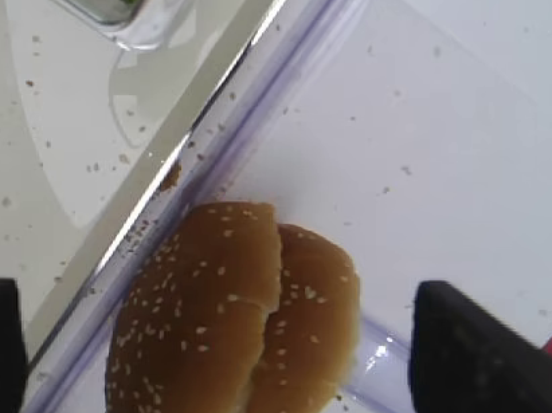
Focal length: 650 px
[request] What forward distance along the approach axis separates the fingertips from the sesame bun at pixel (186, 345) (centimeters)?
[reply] 5.5
